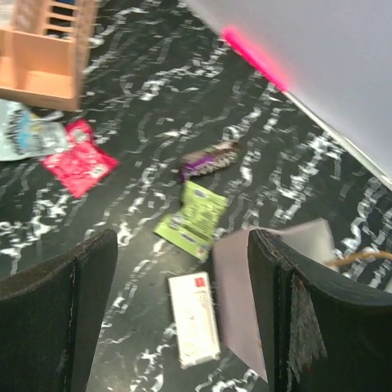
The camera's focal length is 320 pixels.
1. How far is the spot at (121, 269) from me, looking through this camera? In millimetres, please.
475 millimetres, roughly.
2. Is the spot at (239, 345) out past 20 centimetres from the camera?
yes
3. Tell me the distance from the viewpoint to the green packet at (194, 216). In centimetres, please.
Approximately 48.9 centimetres.
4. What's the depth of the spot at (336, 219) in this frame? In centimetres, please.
55.9 centimetres from the camera.
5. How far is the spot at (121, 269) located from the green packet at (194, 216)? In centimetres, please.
They're about 13.3 centimetres apart.
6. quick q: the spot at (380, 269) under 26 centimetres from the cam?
no
